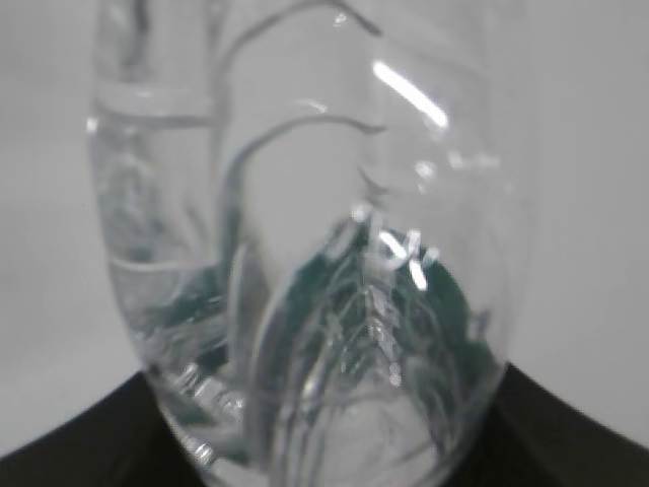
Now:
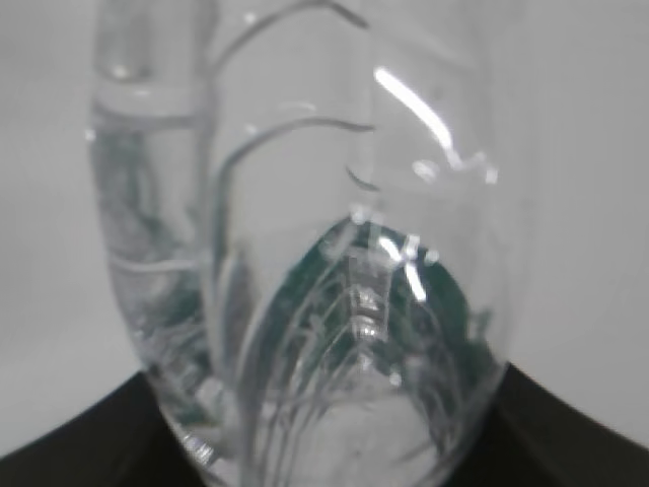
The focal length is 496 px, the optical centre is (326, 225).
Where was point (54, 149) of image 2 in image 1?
[67, 158]
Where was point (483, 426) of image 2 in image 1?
on the gripper
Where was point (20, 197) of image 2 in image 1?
[36, 207]
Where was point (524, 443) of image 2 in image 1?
on the gripper
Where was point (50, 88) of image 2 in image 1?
[61, 99]
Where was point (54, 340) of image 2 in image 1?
[74, 346]
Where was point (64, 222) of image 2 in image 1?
[80, 230]
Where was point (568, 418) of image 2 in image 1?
on the gripper
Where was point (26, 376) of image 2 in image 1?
[48, 383]
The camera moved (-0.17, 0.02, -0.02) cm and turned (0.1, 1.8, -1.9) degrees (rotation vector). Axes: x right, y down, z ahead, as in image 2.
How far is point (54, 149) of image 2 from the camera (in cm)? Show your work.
Same point in image 1: (67, 158)
Lens distortion: small
Without the rotation = (67, 158) rotated by (-0.1, -1.8, 1.9) degrees = (49, 149)
Parallax in x = 49 - 54 = -5 px, too small to triangulate
Depth ≈ 24.5 cm
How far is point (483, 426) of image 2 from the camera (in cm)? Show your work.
Same point in image 1: it moves with the camera, so can't triangulate
Depth ≈ 8.0 cm
